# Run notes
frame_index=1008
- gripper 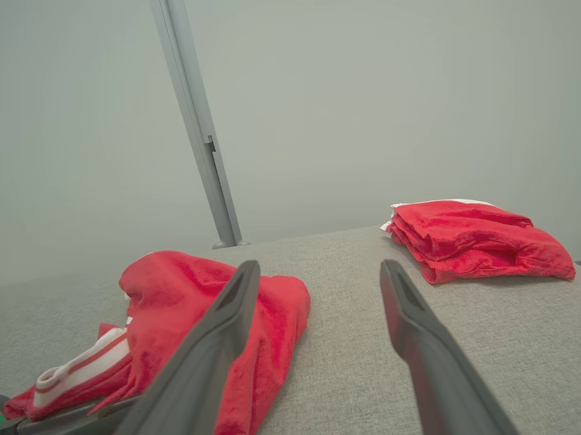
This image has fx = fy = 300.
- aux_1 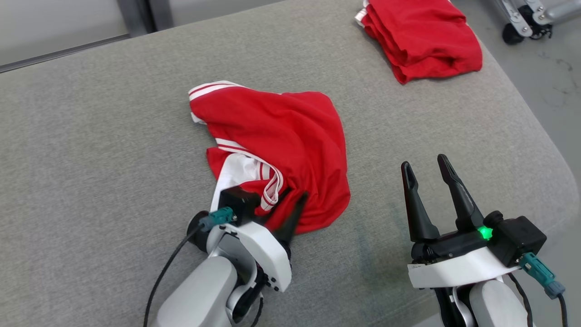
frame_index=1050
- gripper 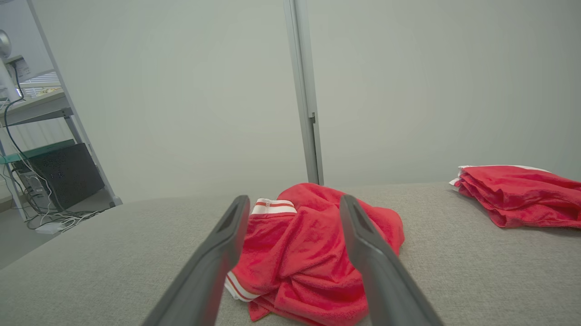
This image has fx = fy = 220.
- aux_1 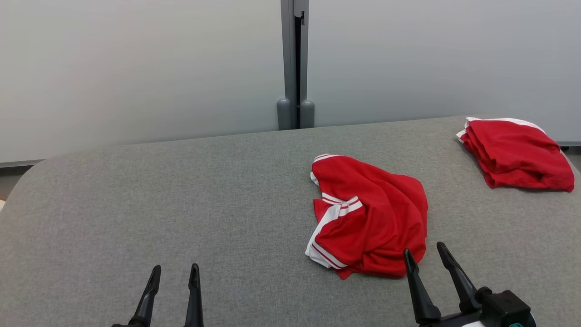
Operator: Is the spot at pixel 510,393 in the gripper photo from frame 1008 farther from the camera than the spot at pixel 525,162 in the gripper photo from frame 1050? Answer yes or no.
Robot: No
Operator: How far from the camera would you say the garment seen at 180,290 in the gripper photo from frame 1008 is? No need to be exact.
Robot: 10 in
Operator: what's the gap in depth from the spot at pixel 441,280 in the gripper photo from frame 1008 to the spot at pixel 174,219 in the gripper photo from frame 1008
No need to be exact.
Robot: 19 in
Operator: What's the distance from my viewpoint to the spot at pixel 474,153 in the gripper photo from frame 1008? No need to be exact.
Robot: 27 in
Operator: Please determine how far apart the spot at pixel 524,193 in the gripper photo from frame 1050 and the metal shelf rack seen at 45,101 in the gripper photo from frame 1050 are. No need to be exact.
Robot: 67 in
